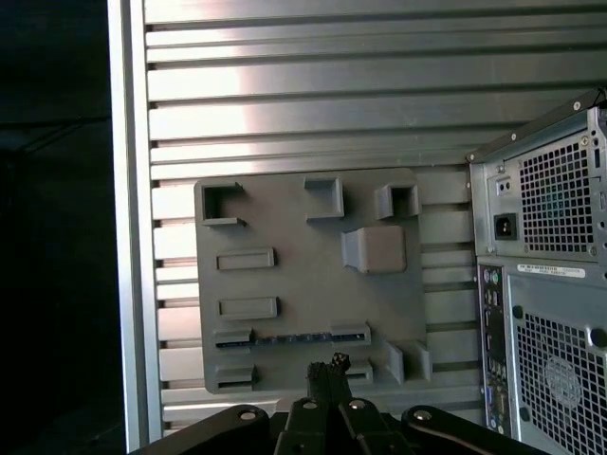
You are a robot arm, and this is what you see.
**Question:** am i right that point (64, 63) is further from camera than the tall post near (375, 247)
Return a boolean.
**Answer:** True

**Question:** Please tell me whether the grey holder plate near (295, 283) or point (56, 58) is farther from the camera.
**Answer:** point (56, 58)

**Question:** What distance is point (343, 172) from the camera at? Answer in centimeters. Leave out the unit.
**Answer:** 37.4

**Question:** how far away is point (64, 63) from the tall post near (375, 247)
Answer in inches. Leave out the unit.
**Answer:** 54.5

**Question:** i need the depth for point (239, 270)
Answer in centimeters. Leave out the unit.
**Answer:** 36.5

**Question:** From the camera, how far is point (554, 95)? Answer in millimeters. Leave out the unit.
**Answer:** 382

